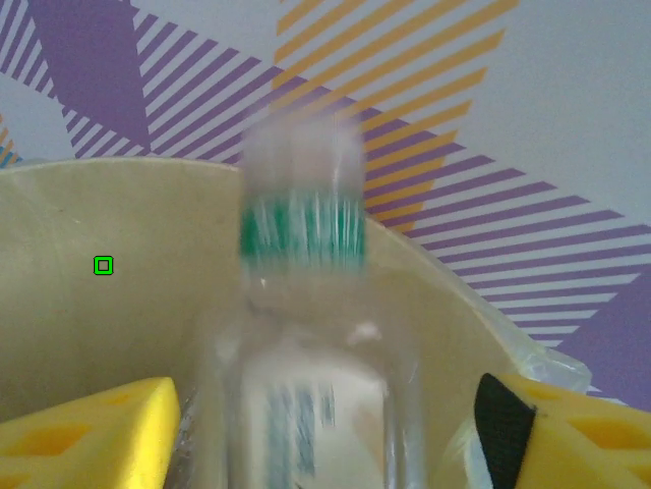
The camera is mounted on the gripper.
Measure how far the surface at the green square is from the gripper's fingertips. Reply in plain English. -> Distance is 16.1 cm.
